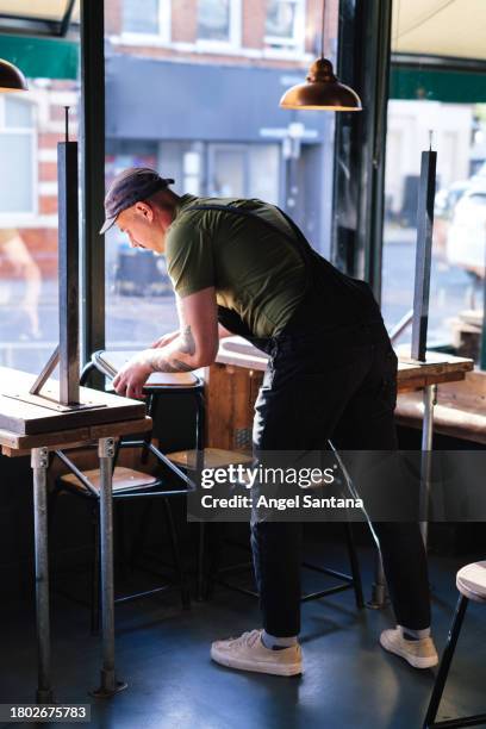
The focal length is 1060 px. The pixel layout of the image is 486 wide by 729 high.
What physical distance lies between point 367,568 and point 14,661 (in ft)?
4.93

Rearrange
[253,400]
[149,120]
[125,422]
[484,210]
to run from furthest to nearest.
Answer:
[149,120]
[484,210]
[253,400]
[125,422]

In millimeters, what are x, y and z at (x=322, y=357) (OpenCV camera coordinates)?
(221, -18, 2949)

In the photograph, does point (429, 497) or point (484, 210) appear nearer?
point (429, 497)

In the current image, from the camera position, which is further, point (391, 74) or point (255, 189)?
point (255, 189)

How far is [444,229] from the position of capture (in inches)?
213

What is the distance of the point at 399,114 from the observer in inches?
193

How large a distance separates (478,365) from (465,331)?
0.20m

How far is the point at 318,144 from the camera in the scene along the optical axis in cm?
583

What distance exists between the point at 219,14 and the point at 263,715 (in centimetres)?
345

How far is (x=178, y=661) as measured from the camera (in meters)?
3.33

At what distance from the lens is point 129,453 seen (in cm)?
420

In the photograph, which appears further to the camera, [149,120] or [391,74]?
[149,120]

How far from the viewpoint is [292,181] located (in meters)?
6.58

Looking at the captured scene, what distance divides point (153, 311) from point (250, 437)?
2.48 feet

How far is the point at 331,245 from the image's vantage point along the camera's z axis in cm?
488

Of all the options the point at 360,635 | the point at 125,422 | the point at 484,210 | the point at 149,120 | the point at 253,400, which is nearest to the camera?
the point at 125,422

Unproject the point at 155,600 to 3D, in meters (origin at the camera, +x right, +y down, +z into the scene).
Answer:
(-0.32, 0.86, 3.83)

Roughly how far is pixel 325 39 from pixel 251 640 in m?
2.80

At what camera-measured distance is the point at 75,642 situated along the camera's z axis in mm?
3436

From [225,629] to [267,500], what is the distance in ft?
2.32

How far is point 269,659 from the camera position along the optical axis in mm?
3203

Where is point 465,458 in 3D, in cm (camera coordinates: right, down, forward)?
(92, 39, 437)
